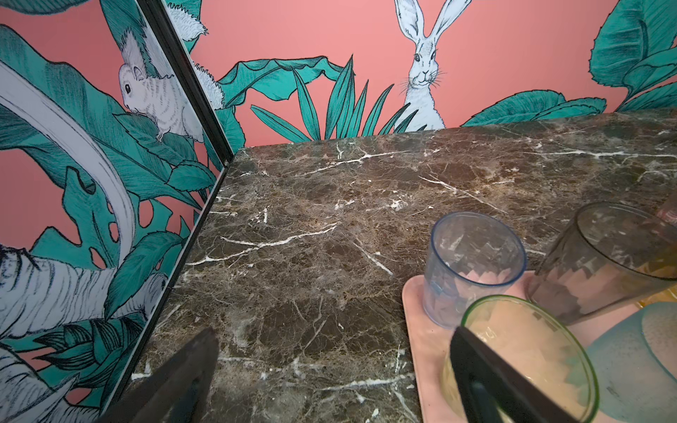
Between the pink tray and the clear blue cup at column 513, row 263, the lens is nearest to the clear blue cup.
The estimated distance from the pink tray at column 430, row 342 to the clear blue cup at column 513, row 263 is 5.7 inches.
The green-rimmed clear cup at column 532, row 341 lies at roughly 8.0 inches from the camera.
